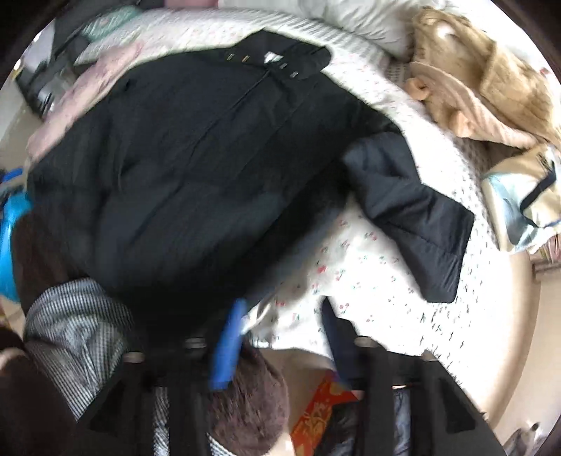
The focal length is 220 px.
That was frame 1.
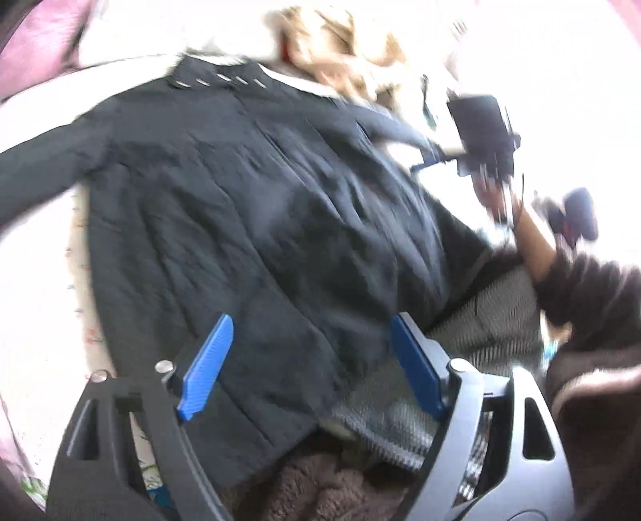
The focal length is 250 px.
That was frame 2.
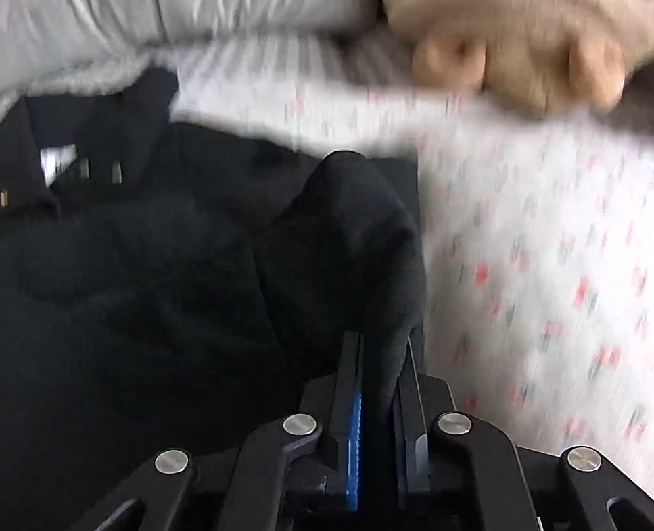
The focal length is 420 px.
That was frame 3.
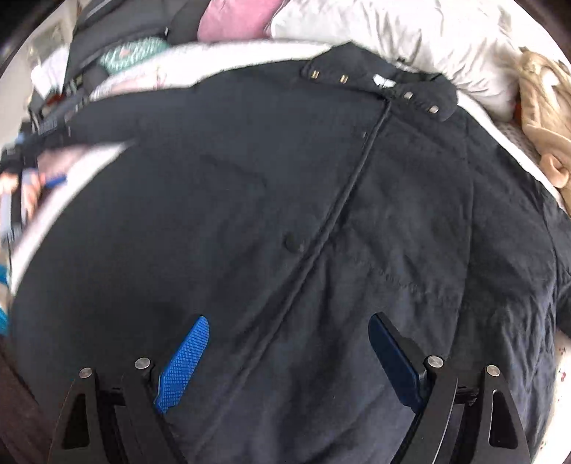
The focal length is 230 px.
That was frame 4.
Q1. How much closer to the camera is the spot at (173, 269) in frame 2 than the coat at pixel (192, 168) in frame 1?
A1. 148 mm

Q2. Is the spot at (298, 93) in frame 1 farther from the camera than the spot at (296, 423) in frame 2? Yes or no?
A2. Yes

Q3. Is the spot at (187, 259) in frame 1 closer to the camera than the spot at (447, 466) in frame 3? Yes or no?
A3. No

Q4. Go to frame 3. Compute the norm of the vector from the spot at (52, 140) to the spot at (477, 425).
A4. 515 mm

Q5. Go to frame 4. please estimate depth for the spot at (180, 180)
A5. 197 mm

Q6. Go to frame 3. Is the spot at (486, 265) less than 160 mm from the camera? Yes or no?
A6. No

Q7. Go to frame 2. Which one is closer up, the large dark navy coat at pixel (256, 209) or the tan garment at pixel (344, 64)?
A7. The large dark navy coat

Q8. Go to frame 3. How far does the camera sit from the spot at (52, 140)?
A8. 403 mm

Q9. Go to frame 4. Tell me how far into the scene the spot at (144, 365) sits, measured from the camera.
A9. 60 mm

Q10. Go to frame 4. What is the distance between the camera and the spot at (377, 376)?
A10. 106 mm

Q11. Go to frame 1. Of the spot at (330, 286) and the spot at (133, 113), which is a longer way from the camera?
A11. The spot at (133, 113)

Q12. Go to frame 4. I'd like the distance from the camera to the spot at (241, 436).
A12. 84 mm

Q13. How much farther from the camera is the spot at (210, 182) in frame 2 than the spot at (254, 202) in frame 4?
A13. 109 mm

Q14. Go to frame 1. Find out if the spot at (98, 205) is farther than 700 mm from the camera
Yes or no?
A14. No

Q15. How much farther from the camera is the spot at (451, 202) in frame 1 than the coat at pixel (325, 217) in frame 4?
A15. 95 mm

